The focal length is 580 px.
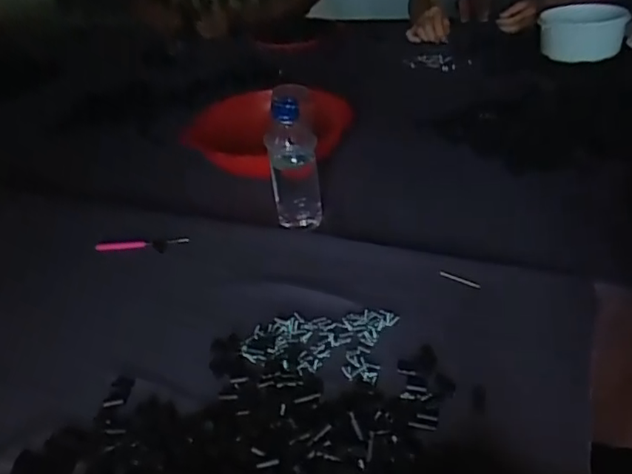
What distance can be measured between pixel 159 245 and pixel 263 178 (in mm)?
178

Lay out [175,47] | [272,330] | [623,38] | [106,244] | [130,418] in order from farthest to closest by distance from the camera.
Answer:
[175,47] > [623,38] > [106,244] > [272,330] > [130,418]

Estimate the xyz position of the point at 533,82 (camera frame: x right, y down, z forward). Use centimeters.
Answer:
(39.8, -28.2, 106.1)

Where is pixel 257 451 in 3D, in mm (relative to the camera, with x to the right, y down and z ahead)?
(-46, 168, 456)

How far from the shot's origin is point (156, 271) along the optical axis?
2.289 feet

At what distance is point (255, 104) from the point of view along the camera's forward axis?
35.62 inches

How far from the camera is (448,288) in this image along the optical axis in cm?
62.5

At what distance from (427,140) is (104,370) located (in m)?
0.615

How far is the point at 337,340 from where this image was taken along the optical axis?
0.571 m

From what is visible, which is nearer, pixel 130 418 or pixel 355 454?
pixel 355 454

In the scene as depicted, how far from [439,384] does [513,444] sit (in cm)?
7.9

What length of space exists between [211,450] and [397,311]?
0.775 feet

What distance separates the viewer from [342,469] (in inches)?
17.36

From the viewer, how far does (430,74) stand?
122.5 cm

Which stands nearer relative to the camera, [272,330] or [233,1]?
[272,330]

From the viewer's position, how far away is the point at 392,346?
22.20 inches

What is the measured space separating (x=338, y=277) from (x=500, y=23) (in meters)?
0.957

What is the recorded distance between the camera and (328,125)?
865mm

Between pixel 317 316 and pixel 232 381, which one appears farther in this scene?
pixel 317 316

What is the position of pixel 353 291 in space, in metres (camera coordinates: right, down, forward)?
(0.040, 0.058, 0.621)

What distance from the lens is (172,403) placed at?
52.3 cm

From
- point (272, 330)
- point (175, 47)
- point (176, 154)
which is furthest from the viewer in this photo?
point (175, 47)

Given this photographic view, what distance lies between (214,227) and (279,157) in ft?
0.420
